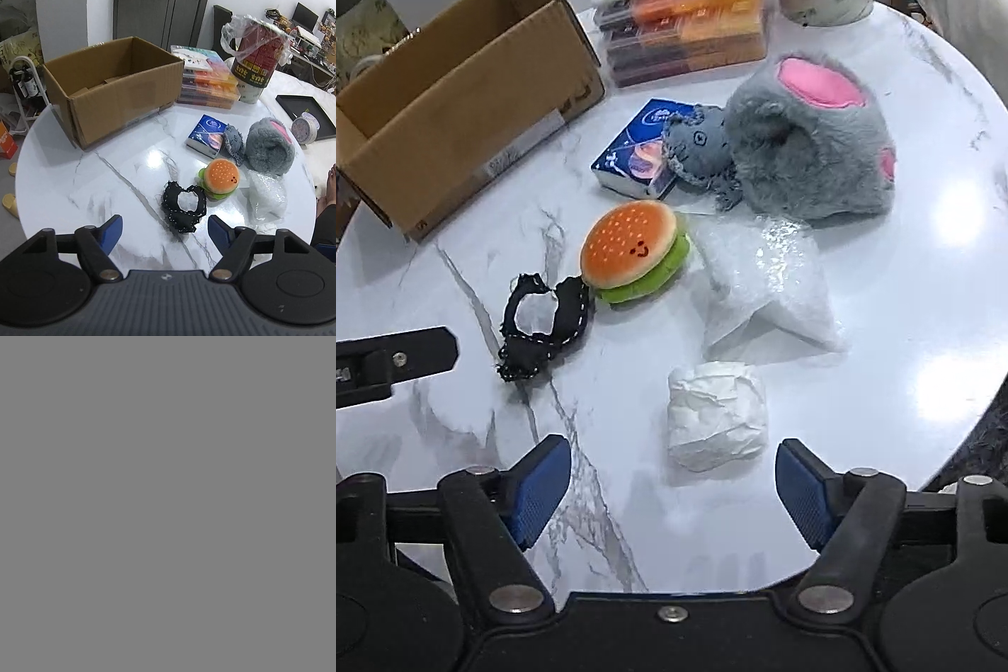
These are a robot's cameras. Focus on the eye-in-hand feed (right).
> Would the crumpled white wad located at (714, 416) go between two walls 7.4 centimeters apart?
yep
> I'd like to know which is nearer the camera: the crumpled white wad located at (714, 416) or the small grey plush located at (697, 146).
the crumpled white wad
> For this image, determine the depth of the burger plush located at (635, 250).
around 27 centimeters
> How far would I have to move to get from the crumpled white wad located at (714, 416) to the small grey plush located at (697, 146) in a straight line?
around 17 centimeters
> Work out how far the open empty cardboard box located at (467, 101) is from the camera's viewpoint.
around 33 centimeters
